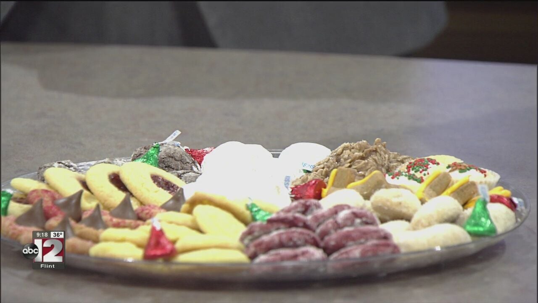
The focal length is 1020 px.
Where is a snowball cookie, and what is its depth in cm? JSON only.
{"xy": [431, 237], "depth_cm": 69.1}
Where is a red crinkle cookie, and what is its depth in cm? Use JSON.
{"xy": [292, 255], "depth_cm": 66.4}
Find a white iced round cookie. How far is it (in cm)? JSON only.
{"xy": [236, 159], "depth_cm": 85.9}
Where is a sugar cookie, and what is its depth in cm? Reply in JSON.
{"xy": [149, 182], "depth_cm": 79.2}
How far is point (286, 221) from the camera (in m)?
0.678
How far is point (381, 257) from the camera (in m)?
0.667
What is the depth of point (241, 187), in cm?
77.4
